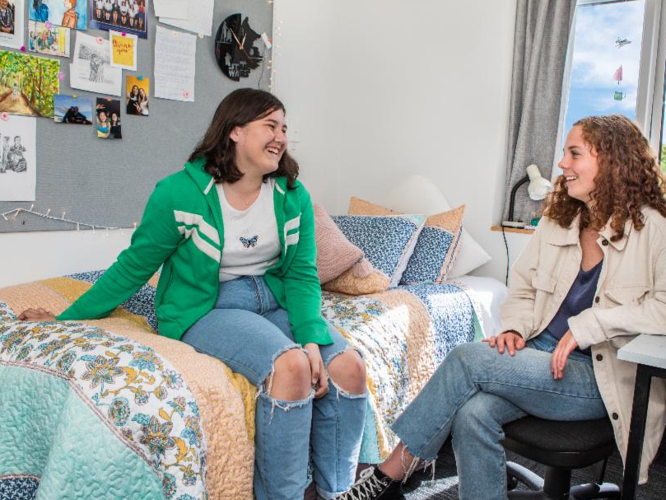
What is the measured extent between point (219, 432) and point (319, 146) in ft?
7.47

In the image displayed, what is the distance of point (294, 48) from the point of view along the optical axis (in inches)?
126

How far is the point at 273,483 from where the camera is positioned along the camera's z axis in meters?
1.47

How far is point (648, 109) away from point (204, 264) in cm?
217

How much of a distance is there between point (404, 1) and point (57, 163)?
6.57 feet

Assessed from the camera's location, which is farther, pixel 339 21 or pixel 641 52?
pixel 339 21

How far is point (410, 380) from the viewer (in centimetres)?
212

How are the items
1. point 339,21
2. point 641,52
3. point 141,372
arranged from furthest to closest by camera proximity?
1. point 339,21
2. point 641,52
3. point 141,372

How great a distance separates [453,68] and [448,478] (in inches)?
78.8

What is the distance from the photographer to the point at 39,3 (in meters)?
2.09

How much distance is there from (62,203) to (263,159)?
965 millimetres

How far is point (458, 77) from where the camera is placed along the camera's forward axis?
3.10 metres

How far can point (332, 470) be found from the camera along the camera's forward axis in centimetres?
162

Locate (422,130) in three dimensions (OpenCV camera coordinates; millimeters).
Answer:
(473, -629, 3228)

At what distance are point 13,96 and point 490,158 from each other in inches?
82.1

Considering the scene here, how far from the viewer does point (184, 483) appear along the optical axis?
131 cm

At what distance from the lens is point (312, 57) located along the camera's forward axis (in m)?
3.33

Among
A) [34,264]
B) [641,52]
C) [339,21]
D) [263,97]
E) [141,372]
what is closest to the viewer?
[141,372]

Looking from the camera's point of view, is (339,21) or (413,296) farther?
(339,21)

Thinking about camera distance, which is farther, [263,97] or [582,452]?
[263,97]

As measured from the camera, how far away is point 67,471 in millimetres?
1255

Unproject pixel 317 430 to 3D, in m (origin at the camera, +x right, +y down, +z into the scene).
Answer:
(-0.04, 0.47, 1.61)

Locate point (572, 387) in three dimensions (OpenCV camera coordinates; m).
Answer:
(0.57, 0.33, 1.46)
